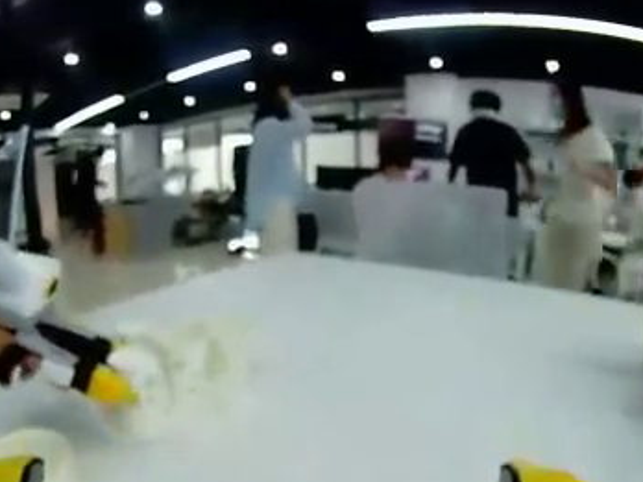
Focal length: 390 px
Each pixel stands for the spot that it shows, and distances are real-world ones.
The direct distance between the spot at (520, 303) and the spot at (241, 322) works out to 66.2 cm.
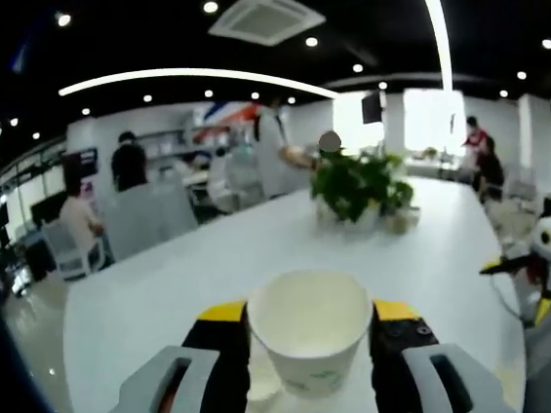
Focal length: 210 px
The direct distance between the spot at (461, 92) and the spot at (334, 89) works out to 352.2 cm.
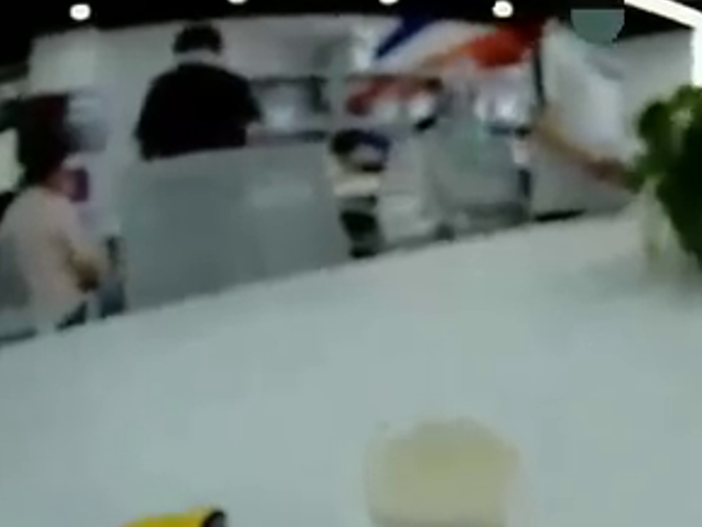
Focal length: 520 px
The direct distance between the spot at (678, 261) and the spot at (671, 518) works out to 56.7 cm.
